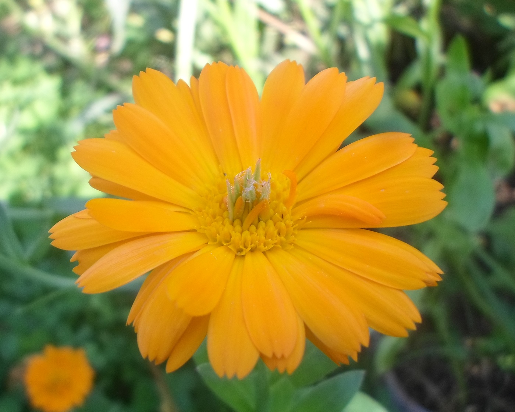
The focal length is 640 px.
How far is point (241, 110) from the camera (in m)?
0.11
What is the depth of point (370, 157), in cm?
10.0
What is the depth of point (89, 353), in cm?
15.6
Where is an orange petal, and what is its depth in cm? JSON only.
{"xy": [368, 255], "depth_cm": 9.4}
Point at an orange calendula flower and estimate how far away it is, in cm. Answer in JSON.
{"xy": [255, 217], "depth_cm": 10.7}
